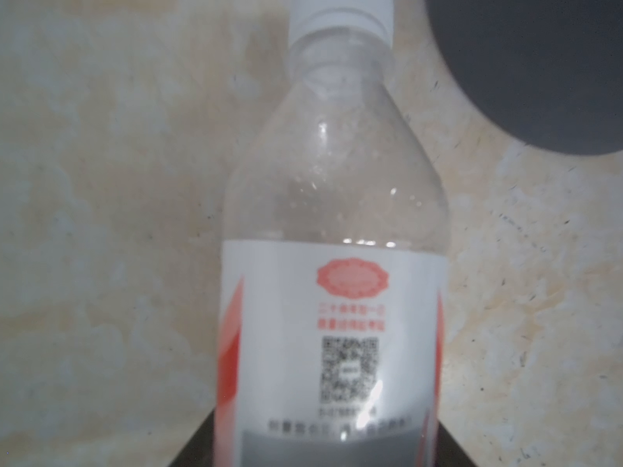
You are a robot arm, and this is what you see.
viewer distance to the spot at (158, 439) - 11.3cm
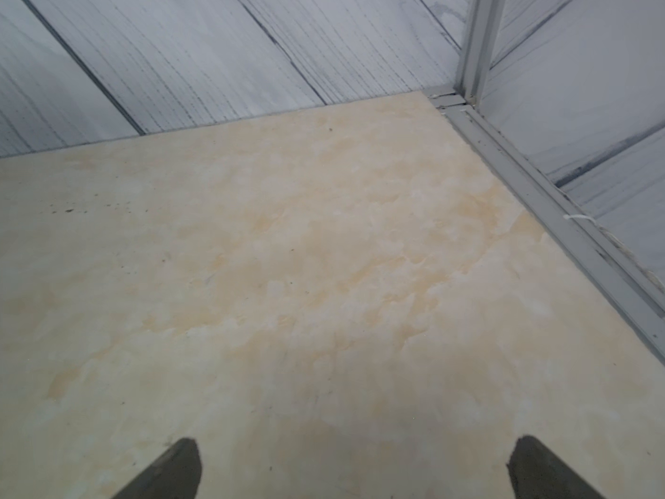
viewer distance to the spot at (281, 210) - 27.8cm
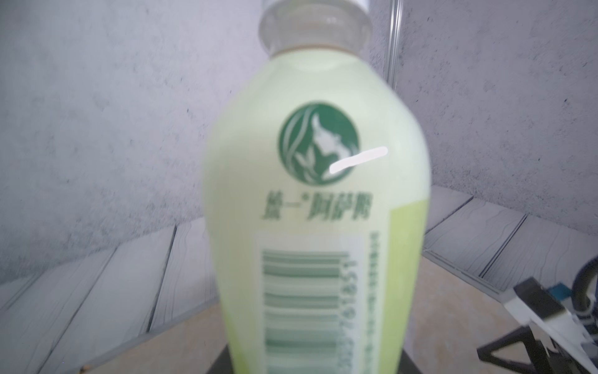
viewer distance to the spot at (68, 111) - 39.5cm
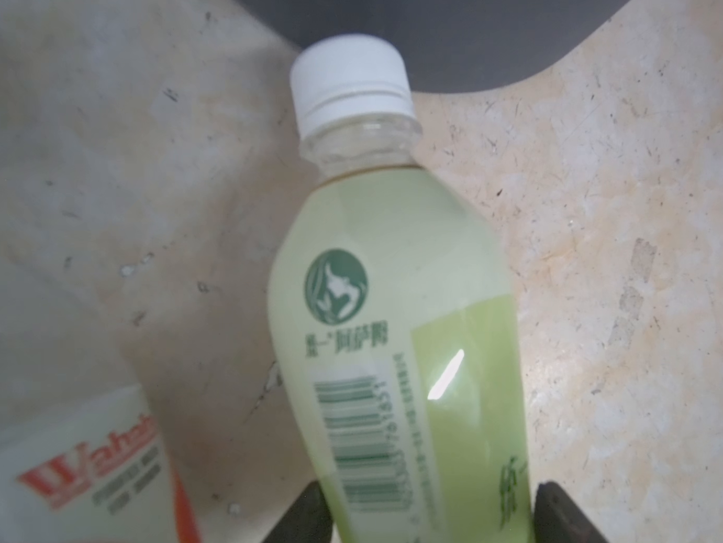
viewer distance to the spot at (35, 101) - 11.1cm
